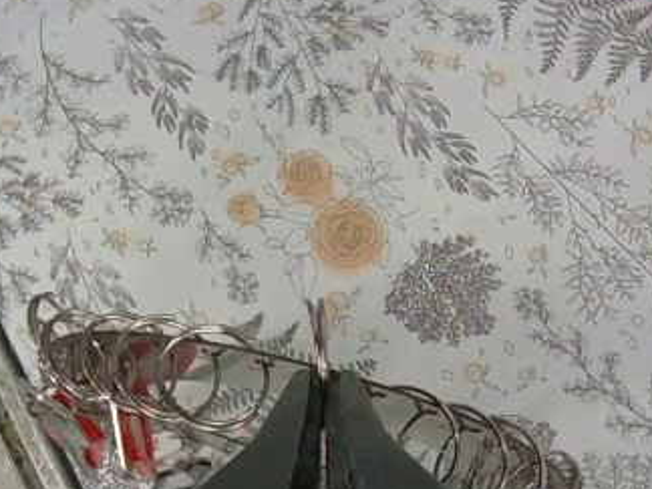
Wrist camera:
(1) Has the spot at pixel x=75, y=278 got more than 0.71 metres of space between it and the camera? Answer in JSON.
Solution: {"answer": false}
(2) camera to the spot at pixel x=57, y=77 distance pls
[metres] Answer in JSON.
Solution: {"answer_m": 0.457}
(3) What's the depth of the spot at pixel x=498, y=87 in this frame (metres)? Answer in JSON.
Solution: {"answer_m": 0.452}
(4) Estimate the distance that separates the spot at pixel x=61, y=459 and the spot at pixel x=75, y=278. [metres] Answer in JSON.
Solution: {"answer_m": 0.094}
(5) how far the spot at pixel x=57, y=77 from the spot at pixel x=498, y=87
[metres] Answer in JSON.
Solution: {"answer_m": 0.252}
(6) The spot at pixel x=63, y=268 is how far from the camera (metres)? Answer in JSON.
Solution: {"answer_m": 0.420}
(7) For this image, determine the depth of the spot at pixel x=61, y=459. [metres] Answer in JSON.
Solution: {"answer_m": 0.388}
